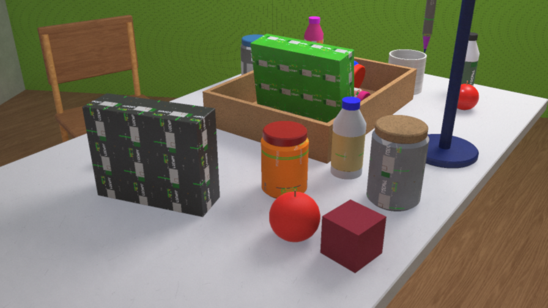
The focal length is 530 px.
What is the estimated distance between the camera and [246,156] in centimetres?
98.4

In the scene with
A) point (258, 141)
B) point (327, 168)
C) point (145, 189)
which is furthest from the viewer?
point (258, 141)

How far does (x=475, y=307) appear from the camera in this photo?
194.0 cm

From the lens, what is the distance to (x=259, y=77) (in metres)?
1.12

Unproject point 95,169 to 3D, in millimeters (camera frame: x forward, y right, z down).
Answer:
(835, -284, 25)

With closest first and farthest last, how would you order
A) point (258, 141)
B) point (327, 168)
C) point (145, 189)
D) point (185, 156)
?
1. point (185, 156)
2. point (145, 189)
3. point (327, 168)
4. point (258, 141)

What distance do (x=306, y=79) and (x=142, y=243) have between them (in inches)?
18.79

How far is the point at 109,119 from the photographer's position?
78.0 cm

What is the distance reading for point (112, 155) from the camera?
80.9cm

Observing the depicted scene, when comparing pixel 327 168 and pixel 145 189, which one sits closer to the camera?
pixel 145 189

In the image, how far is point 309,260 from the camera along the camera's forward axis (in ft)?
2.33

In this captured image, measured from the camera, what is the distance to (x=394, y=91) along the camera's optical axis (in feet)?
3.72

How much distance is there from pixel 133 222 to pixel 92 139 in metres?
0.14

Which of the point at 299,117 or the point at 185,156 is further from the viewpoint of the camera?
the point at 299,117

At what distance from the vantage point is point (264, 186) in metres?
0.85

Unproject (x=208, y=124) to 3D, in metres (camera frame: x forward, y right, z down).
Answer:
(0.771, -0.096, -0.043)

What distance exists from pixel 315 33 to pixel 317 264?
32.91 inches

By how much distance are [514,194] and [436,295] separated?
94.8 cm

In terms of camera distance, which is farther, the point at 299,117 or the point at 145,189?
the point at 299,117

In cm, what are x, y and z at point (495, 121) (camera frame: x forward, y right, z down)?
(112.7, 47.5, -6.9)

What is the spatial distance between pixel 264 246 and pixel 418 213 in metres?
0.25

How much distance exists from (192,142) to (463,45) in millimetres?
488

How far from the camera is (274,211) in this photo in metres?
0.72
